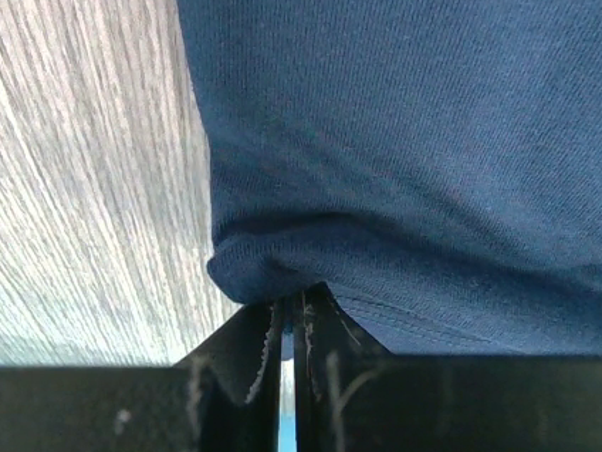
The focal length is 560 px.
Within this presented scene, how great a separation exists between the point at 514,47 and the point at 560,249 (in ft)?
0.190

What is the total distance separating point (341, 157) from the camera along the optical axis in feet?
0.378

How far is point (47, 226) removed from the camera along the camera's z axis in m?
0.150

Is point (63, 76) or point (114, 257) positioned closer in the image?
point (63, 76)

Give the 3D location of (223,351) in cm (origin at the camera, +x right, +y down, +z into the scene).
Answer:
(-1.2, 1.9, 8.7)

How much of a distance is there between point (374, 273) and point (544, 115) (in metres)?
0.056

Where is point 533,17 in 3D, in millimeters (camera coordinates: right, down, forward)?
(37, -33, 87)

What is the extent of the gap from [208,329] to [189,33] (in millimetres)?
114

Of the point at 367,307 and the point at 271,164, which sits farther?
the point at 367,307

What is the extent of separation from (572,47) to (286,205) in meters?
0.066

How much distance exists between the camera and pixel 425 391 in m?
0.034

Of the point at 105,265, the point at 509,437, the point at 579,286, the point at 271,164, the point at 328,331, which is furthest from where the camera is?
the point at 105,265

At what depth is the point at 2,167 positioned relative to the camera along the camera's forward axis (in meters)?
0.132

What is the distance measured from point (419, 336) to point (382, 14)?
10.0cm

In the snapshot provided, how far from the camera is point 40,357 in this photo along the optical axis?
8.78 inches

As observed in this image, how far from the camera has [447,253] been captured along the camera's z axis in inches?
5.41

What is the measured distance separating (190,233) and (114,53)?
5.5 cm

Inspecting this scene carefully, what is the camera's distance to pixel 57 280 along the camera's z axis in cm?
17.2

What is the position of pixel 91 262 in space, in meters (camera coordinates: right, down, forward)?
(-0.061, 0.010, 0.162)

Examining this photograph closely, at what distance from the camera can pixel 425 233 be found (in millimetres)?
133

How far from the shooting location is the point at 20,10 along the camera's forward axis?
9.7 centimetres

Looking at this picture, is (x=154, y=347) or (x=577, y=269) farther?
(x=154, y=347)

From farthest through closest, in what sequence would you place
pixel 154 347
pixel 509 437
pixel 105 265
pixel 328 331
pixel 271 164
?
1. pixel 154 347
2. pixel 105 265
3. pixel 271 164
4. pixel 328 331
5. pixel 509 437
